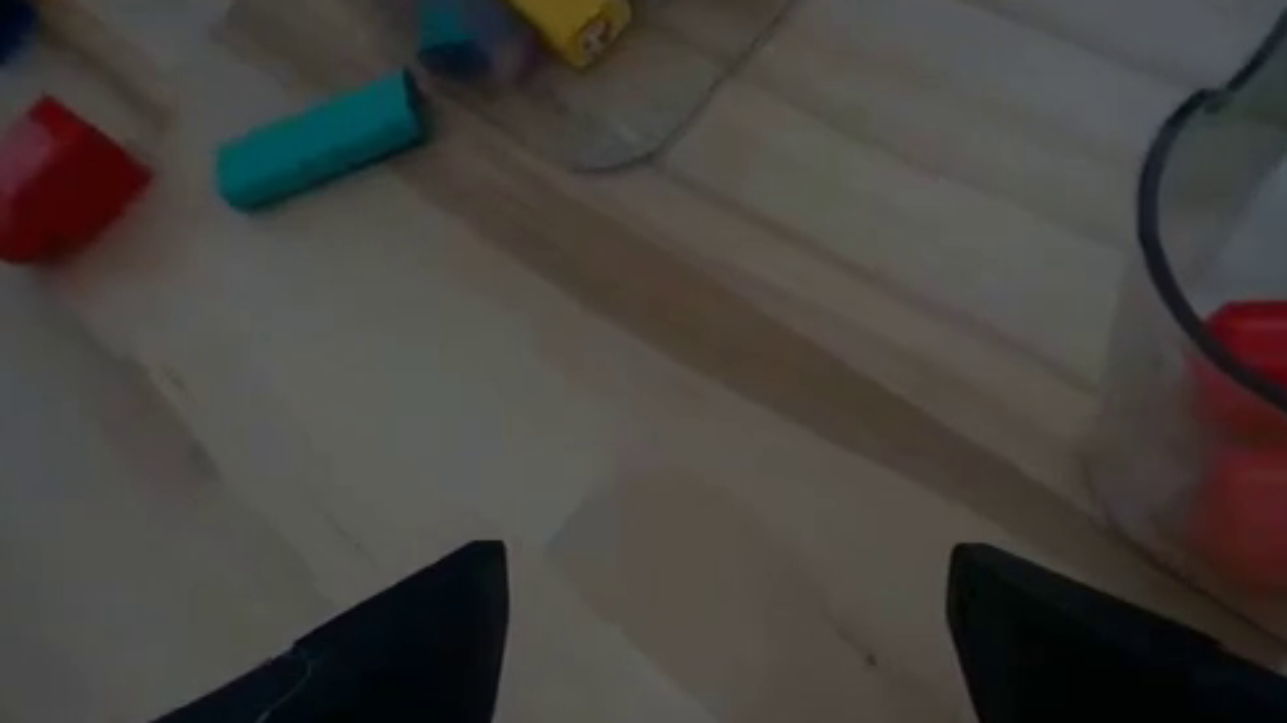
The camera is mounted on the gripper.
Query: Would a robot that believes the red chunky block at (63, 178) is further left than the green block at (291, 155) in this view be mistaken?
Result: No.
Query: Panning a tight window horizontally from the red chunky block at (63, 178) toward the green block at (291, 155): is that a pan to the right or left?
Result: Right.
